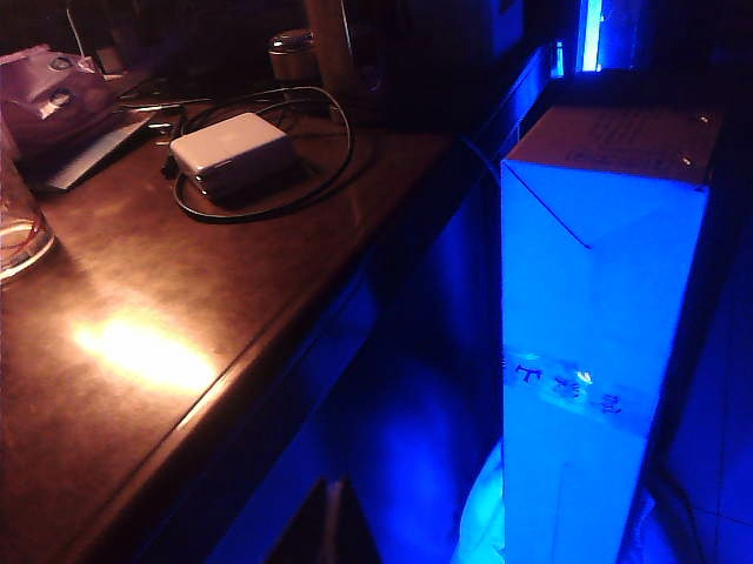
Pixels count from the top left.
Query: What's the approach distance from the fingertips to the blue-lit carton at pixel (600, 319)?
A. 11.3 cm B. 23.6 cm
Result: B
Query: How far do I shift left or right to line up with the blue-lit carton at pixel (600, 319)?
A. right 15.1 cm B. left 15.1 cm
Result: A
